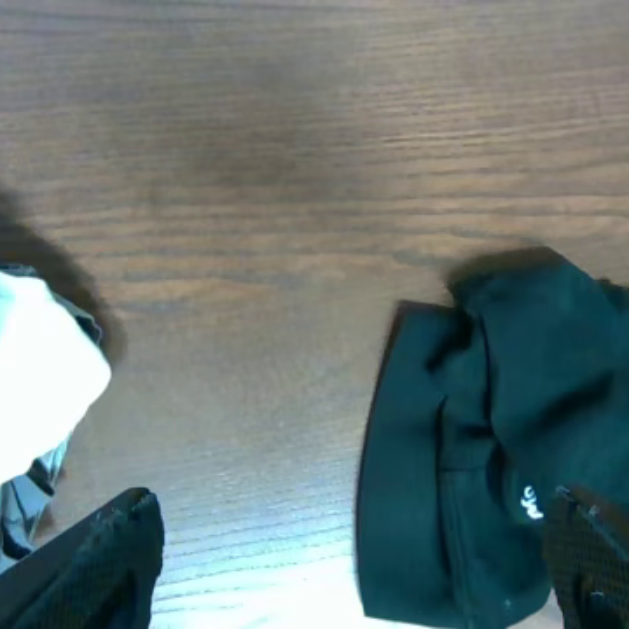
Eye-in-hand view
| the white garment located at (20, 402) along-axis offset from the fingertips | 15 cm. |
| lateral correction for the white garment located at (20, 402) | Left. |
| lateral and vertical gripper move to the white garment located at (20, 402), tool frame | Left by 16 cm, down by 8 cm. |
